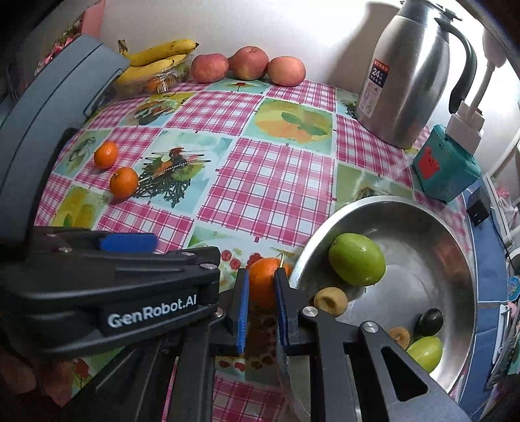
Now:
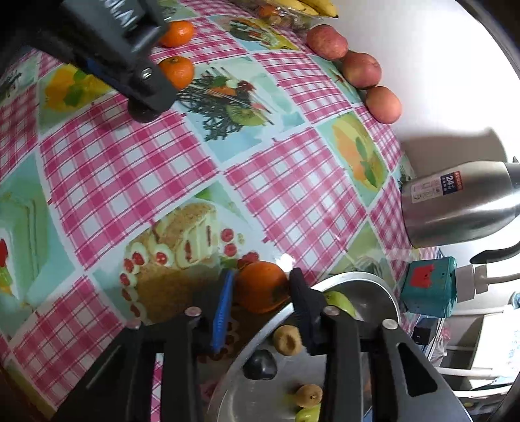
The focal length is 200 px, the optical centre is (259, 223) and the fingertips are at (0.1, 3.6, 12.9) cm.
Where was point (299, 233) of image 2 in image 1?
[281, 216]
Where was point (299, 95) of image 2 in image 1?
[216, 125]
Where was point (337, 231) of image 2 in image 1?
[315, 191]
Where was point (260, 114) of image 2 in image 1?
[196, 162]
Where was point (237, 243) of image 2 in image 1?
[237, 256]
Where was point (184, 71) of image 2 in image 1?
[128, 176]
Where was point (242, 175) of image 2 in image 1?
[211, 210]
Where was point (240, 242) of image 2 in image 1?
[239, 254]
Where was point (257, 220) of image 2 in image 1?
[241, 230]
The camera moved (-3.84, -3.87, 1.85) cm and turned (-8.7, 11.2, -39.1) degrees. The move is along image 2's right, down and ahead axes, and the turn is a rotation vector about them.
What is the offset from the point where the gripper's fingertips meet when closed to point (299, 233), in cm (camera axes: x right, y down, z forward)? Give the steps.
In image 1: (281, 216)
Lens distortion: small
With the camera's turn undone = (281, 216) rotated by (8.7, -11.2, 39.1) degrees = (254, 190)
Parallax in x = 254 − 299 = -45 px
Pixels from centre = 254 − 259 = -5 px
Depth = (focal length × move right − pixels from centre × move ahead) / parallax = (200 × (-3.84) − (-5) × 1.85) / (-45) = (-768 − (-9.25)) / (-45) = -758.75 / (-45) = 16.9 cm
Right of the camera = (x − centre x) × depth / focal length = (299 − 259) × 16.9 / 200 = 3.4 cm
Down from the camera = (y − centre y) × depth / focal length = (233 − 223) × 16.9 / 200 = 0.8 cm
Offset = (right, down, depth) − fingertips = (3.4, 0.8, 16.9) − (0.1, 3.6, 12.9) = (3.3, -2.8, 4.0) cm
Between the fingers? no
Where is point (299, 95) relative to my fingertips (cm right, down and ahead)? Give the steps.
In image 1: (216, 125)
Lens distortion: too large to triangulate
Depth ≈ 20.0 cm
Right of the camera ≈ 4.9 cm
Down from the camera ≈ -15.3 cm
Offset = (right, down, depth) − fingertips = (4.9, -15.3, 20.0) − (0.1, 3.6, 12.9) = (4.8, -18.9, 7.1) cm
Between the fingers? no
